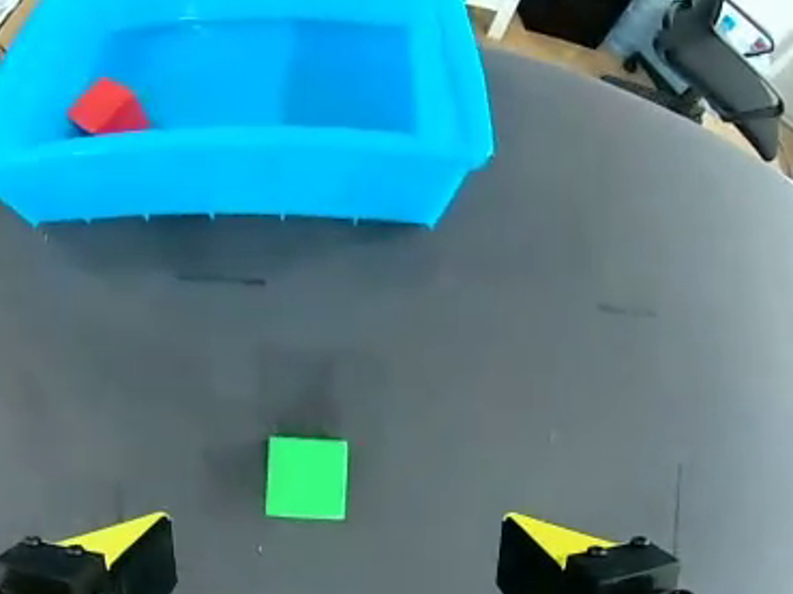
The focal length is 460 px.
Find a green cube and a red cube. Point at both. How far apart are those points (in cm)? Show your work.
Green cube: pixel (307, 468), depth ≈ 16.0 cm
Red cube: pixel (108, 108), depth ≈ 17.3 cm
Gap across the image ≈ 19.4 cm
Depth gap = 17.3 - 16.0 = 1.3 cm
Total distance = √(gap across the image² + depth gap²) = √(19.4² + 1.3²) = 19.4 cm
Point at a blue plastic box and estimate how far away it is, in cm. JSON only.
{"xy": [298, 61], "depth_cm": 21.7}
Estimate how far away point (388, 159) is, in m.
0.15
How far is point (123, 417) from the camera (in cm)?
18.2
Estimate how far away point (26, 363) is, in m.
0.18
